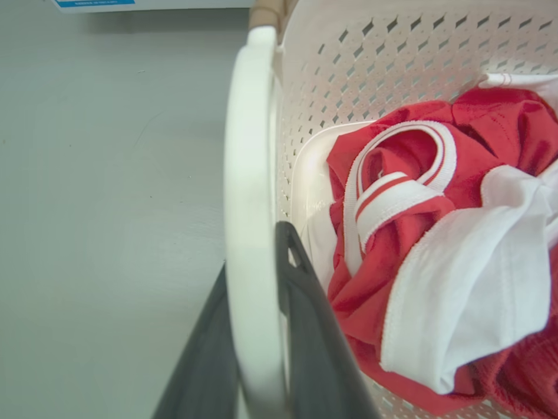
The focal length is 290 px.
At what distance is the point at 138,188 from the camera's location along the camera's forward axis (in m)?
0.228

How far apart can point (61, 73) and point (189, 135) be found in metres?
0.126

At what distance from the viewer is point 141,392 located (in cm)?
20.7

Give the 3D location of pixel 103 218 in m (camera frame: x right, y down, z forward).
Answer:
(-0.142, 0.007, 0.222)

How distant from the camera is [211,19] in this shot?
250 mm

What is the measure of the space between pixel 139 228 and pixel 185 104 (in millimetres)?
111

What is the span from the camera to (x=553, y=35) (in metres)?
0.166

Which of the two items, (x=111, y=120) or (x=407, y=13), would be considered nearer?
(x=407, y=13)

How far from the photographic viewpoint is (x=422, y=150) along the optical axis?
155 mm

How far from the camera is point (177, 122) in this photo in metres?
0.237

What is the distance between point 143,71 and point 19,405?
0.955ft

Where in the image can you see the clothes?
(452, 233)

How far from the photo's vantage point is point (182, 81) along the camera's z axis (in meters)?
0.241

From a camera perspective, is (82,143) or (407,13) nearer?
(407,13)

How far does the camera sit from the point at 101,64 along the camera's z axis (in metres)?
0.237

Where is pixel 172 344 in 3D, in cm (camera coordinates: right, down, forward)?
(-8.4, 10.7, 21.5)

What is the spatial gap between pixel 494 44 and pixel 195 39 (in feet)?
0.723
